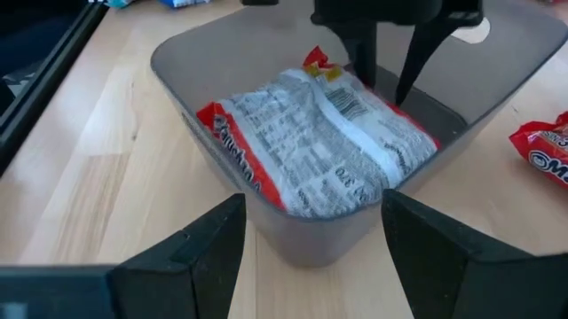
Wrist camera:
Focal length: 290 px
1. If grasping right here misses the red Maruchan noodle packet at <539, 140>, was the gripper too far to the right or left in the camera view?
Left
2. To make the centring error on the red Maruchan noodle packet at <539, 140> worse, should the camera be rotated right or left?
Left
